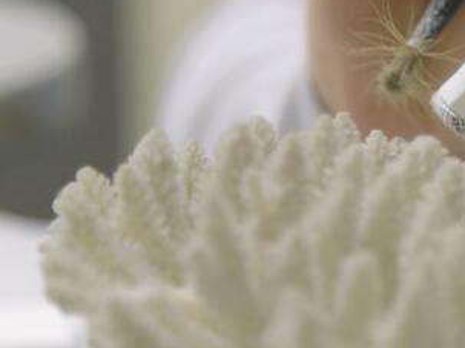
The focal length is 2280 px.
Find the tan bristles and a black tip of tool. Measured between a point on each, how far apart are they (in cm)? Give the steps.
Tan bristles: at (398, 63), depth ≈ 50.0 cm
Black tip of tool: at (444, 6), depth ≈ 50.7 cm
Gap across the image ≈ 1.6 cm
Depth gap = 50.7 − 50.0 = 0.7 cm
Straight-line distance = √(gap across the image² + depth gap²) = √(1.6² + 0.7²) = 1.7 cm
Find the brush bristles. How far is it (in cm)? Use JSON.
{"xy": [404, 75], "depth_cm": 49.6}
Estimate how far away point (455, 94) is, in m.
0.462
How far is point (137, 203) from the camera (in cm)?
40.6
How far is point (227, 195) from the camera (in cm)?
39.5
